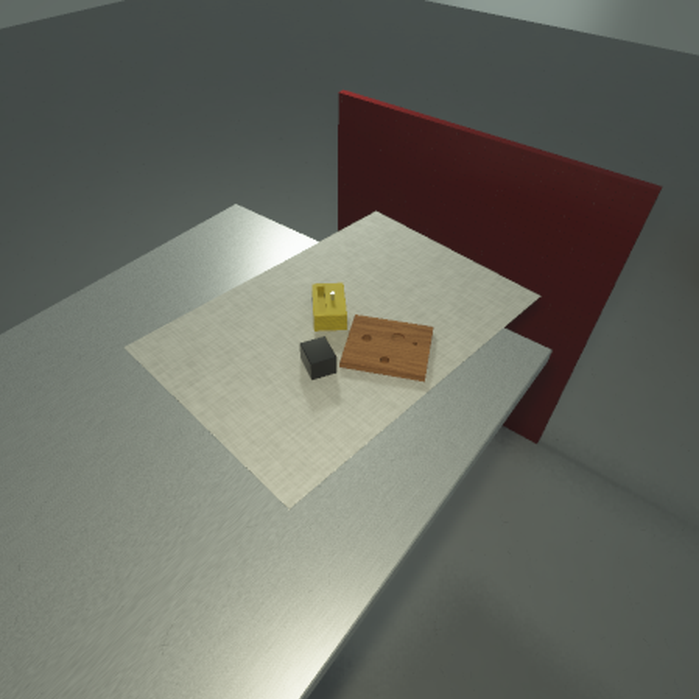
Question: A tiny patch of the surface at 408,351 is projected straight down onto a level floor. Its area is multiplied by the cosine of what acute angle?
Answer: ~1 degree

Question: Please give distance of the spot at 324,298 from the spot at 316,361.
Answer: ~157 millimeters

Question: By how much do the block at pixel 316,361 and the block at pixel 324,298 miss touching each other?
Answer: ~47 millimeters

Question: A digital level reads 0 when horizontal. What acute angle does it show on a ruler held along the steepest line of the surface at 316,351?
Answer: ~0 degrees

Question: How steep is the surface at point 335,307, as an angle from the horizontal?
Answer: ~3 degrees

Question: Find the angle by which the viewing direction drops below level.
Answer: ~45 degrees

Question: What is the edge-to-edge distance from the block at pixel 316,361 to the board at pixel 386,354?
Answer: ~8 millimeters

